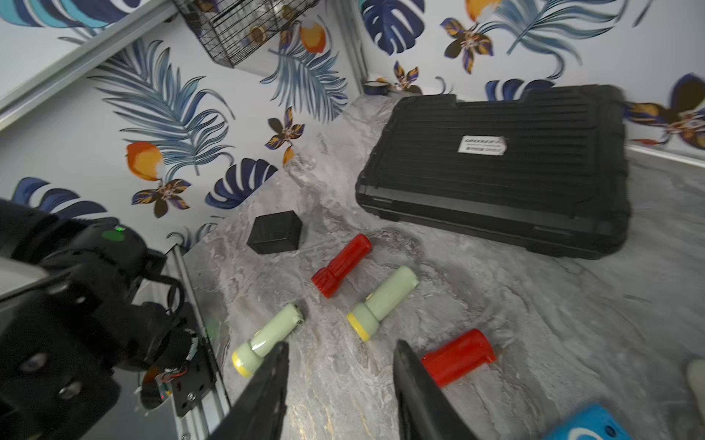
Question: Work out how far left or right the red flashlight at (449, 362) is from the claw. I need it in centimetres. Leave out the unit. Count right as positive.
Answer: 13.0

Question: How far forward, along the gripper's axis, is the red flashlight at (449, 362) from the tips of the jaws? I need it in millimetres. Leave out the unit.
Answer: 133

